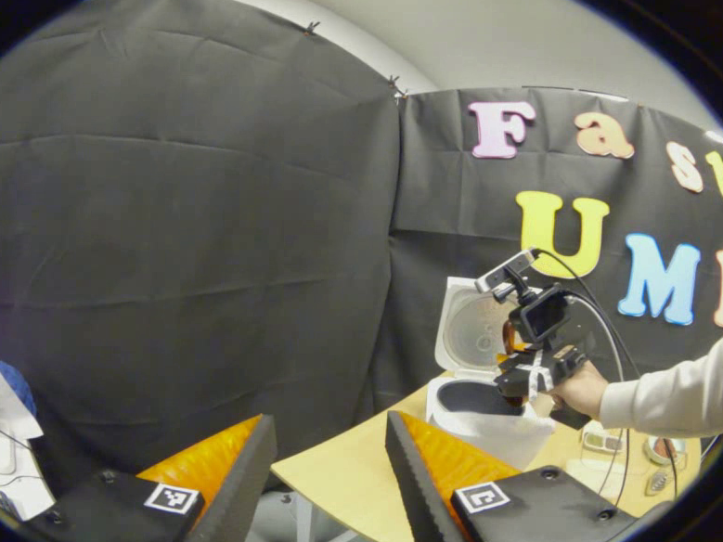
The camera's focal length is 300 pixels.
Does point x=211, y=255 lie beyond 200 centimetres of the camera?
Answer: no
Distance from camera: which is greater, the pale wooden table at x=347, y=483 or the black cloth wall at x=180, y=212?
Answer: the black cloth wall
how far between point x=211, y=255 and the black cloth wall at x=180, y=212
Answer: about 14.8 centimetres
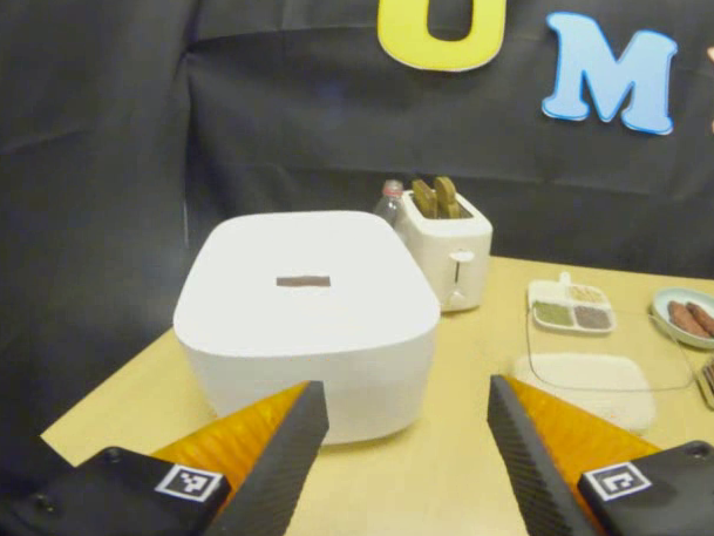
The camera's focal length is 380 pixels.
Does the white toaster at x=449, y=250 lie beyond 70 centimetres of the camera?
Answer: no
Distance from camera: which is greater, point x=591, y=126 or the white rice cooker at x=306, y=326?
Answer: point x=591, y=126
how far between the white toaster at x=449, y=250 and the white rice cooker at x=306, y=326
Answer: about 33.5 centimetres
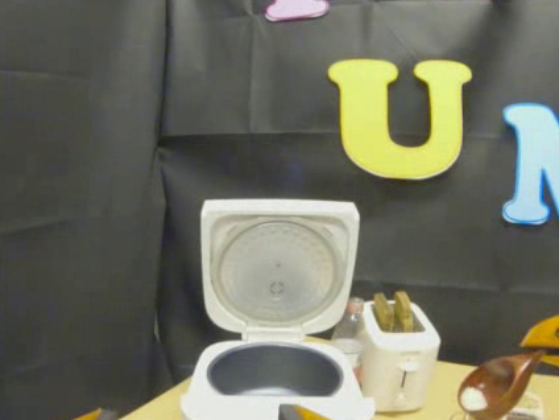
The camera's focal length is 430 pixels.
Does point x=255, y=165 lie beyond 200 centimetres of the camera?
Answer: no
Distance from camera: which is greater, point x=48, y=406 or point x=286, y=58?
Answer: point x=286, y=58
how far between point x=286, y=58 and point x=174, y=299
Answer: about 90.4 centimetres
